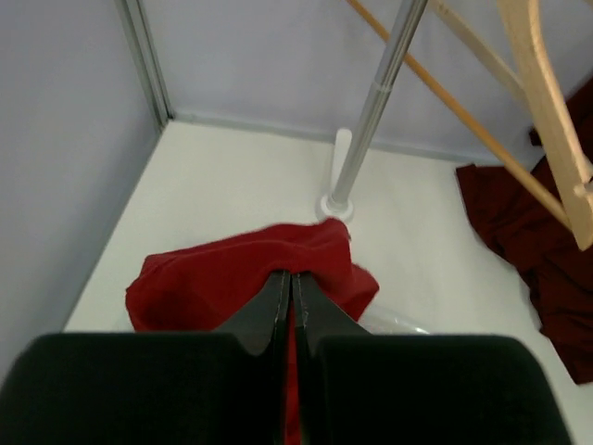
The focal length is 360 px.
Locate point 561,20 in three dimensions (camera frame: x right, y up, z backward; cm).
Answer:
(36.6, 28.5, -49.9)

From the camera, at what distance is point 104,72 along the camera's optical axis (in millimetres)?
527

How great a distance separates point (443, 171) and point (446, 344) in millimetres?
701

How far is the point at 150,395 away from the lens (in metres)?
0.031

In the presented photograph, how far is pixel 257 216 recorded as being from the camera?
58.2cm

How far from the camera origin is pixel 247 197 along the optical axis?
60.3 centimetres

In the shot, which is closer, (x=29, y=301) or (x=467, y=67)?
(x=29, y=301)

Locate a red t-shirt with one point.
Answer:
[214, 279]

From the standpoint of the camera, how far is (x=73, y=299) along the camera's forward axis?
506mm

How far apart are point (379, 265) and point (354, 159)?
17.2 centimetres

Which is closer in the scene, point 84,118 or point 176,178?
point 84,118

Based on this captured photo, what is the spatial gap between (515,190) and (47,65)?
2.358ft

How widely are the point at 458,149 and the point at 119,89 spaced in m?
0.617

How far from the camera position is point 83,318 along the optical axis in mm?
471

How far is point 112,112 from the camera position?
56.7 cm

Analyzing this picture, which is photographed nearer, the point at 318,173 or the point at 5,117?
the point at 5,117

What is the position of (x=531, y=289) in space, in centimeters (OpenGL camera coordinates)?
(35.0, -9.6, -53.6)

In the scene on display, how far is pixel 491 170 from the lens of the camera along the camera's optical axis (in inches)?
26.32
